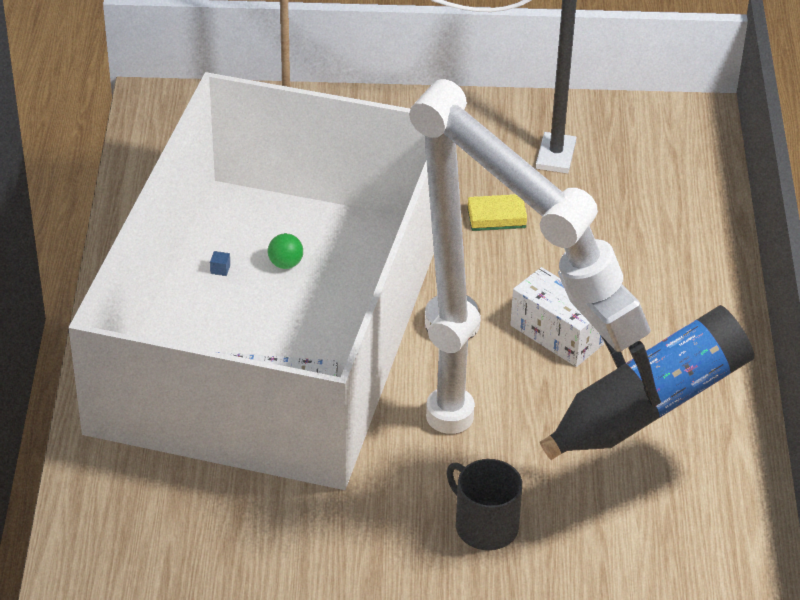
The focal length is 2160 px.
In the real world, the longest dimension of the sponge at pixel x=496, y=212 is about 0.1m.
The mug at pixel x=487, y=502 has a width of 0.1m.
The distance from the camera to the ball at pixel x=285, y=251 comes out to 3.4m.
